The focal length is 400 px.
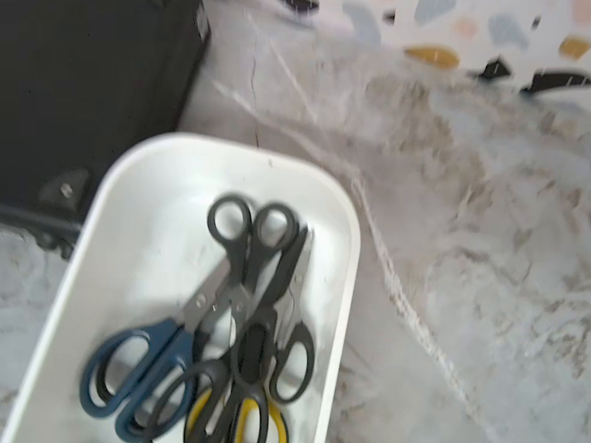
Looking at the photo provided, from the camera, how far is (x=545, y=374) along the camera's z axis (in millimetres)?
280

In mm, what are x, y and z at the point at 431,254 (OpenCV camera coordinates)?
(108, 25, 311)

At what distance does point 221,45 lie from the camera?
1.239 feet

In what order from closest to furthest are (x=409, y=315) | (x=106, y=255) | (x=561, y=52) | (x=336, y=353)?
(x=336, y=353), (x=106, y=255), (x=409, y=315), (x=561, y=52)

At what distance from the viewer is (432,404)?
276 millimetres

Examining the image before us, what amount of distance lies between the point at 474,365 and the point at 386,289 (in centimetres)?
8.1

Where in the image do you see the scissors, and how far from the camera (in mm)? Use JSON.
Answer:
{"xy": [216, 372], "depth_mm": 264}

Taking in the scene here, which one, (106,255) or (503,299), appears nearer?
(106,255)

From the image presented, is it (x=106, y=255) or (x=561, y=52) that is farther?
(x=561, y=52)

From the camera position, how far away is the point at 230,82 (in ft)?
1.198

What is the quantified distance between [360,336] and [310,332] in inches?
1.49

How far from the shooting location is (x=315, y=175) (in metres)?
0.265

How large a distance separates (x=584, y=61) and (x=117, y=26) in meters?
0.369

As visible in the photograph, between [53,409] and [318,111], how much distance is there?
0.903ft

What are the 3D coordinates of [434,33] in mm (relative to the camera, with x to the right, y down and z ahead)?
(126, -157, 367)

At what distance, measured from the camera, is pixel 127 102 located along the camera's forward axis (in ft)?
0.937

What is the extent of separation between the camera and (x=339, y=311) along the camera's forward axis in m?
0.238

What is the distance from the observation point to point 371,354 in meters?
0.290
